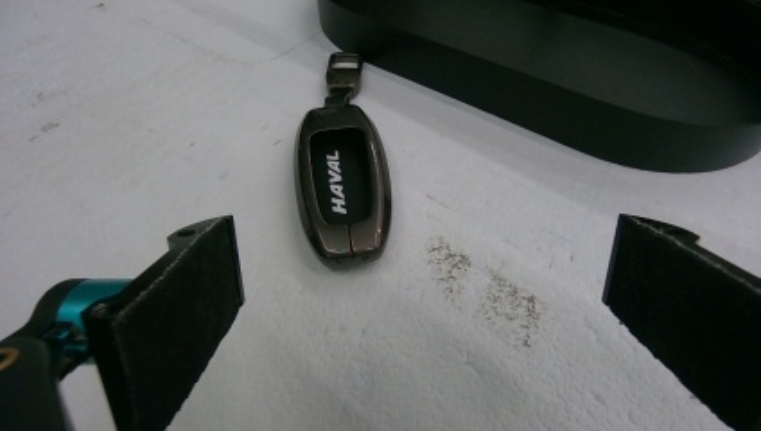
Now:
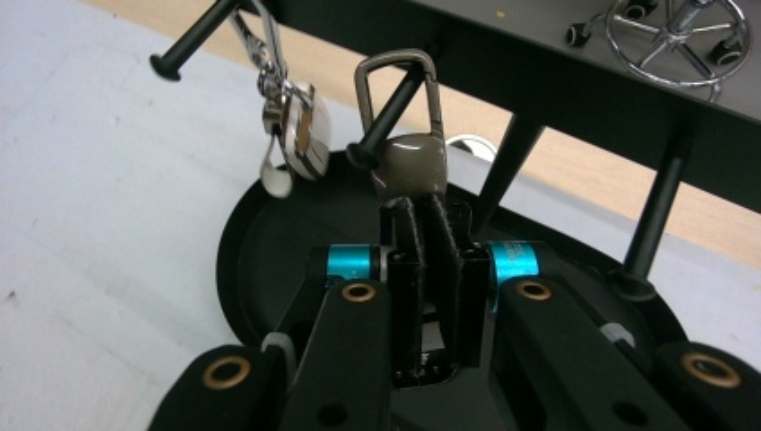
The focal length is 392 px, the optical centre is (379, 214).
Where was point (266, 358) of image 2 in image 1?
on the gripper
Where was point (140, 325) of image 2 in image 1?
[219, 30]
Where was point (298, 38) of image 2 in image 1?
out of view
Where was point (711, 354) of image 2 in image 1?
on the gripper
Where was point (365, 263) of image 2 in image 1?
moved
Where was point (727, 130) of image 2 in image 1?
on the gripper
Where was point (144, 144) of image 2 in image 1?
out of view
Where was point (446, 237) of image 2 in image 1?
on the gripper
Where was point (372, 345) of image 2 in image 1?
on the gripper
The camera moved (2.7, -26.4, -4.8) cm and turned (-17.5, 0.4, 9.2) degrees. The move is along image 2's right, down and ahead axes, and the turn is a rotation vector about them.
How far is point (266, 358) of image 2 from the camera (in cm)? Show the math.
In image 1: it moves with the camera, so can't triangulate
Depth by eye ≈ 5.7 cm
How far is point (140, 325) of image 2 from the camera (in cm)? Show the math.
In image 1: (219, 30)
Lens distortion: small
With the camera's turn undone = (219, 30) rotated by (17.5, -0.4, -9.2) degrees = (136, -109)
Disparity in y = -109 − 325 = -434 px
Pixels from centre = -109 − 214 = -323 px
Depth = (focal length × move down − pixels from centre × move ahead) / disparity = (392 × (-26.4) − (-323) × (-4.8)) / (-434) = (-10348.8 − 1550.4) / (-434) = -11899.2 / (-434) = 27.4 cm
